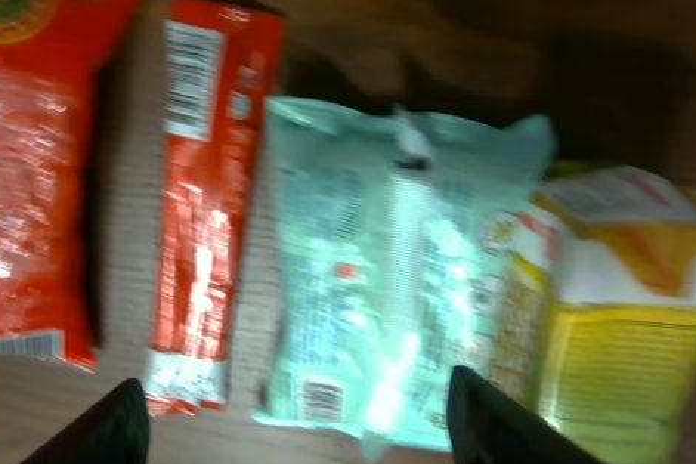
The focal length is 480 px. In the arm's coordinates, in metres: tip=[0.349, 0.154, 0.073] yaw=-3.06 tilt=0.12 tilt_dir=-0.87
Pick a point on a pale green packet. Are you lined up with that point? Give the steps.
Pale green packet: at (353, 339)
Spot straight below the gripper: (298, 289)
Gap right in the image ≈ 0.018 m
Gap up in the image ≈ -0.016 m
Image right, in the arm's axes = (cos(yaw), sin(yaw)) = (cos(-3.06), sin(-3.06)) = (-0.997, -0.082)
Image up, in the arm's axes = (-sin(yaw), cos(yaw)) = (0.082, -0.997)
Move = gap right * image right + gap up * image up = 0.018 * (-0.997, -0.082) + (-0.016) * (0.082, -0.997) = (-0.019, 0.014) m
New position = tip + move = (0.349, 0.154) + (-0.019, 0.014) = (0.330, 0.168) m
Distance to move = sqrt((-0.019)^2 + 0.014^2) = 0.024 m
Lined up (within 0.02 m)? 0.024 >= 0.02, so no
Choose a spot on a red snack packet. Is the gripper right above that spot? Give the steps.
Red snack packet: at (222, 36)
Spot straight below the gripper: (298, 289)
Gap right in the image ≈ -0.024 m
Gap up in the image ≈ 0.074 m
Image right, in the arm's axes = (cos(yaw), sin(yaw)) = (cos(-3.06), sin(-3.06)) = (-0.997, -0.082)
Image up, in the arm's axes = (-sin(yaw), cos(yaw)) = (0.082, -0.997)
Move = gap right * image right + gap up * image up = -0.024 * (-0.997, -0.082) + 0.074 * (0.082, -0.997) = (0.030, -0.072) m
New position = tip + move = (0.349, 0.154) + (0.030, -0.072) = (0.379, 0.082) m
Distance to move = sqrt(0.030^2 + (-0.072)^2) = 0.078 m
Lined up (within 0.02 m)? 0.078 >= 0.02, so no
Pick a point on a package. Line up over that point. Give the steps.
Package: at (630, 247)
Spot straight below the gripper: (298, 289)
Gap right in the image ≈ 0.077 m
Gap up in the image ≈ 0.026 m
Image right, in the arm's axes = (cos(yaw), sin(yaw)) = (cos(-3.06), sin(-3.06)) = (-0.997, -0.082)
Image up, in the arm's axes = (-sin(yaw), cos(yaw)) = (0.082, -0.997)
Move = gap right * image right + gap up * image up = 0.077 * (-0.997, -0.082) + 0.026 * (0.082, -0.997) = (-0.075, -0.032) m
New position = tip + move = (0.349, 0.154) + (-0.075, -0.032) = (0.274, 0.122) m
Distance to move = sqrt((-0.075)^2 + (-0.032)^2) = 0.082 m
Lined up before the move (within 0.02 m)? 0.082 >= 0.02, so no
